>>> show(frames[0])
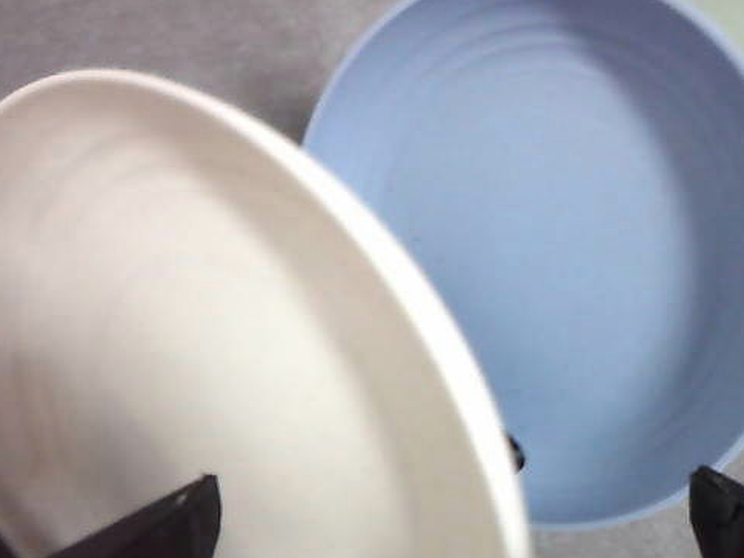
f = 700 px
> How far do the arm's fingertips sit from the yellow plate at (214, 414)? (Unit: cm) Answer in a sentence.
The distance from the fingertips to the yellow plate at (214, 414) is 8.6 cm.
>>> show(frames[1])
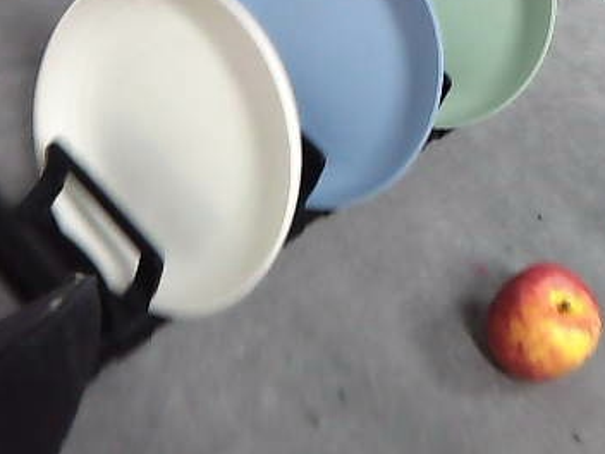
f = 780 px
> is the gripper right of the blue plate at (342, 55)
Yes.
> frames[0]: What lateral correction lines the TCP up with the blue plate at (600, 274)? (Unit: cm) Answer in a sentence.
Laterally, the blue plate at (600, 274) lies away from the gripper tips by 5.3 cm to the right.
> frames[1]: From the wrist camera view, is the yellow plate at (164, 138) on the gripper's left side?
Yes.
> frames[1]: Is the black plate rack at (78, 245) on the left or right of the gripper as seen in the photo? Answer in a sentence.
In the photo, the black plate rack at (78, 245) is found to the left of the gripper.
